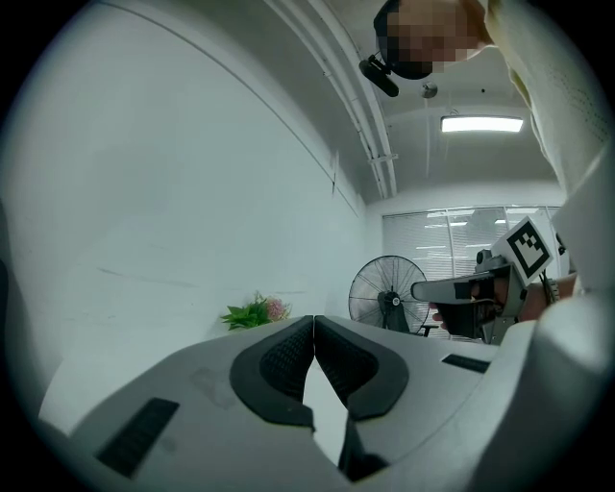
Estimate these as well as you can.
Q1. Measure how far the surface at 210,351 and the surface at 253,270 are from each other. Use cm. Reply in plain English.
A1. The distance is about 61.5 centimeters.

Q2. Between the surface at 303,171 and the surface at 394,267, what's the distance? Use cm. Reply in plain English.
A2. Approximately 106.7 centimeters.

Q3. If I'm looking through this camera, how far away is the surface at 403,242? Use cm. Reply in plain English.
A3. Its depth is about 206.9 centimeters.

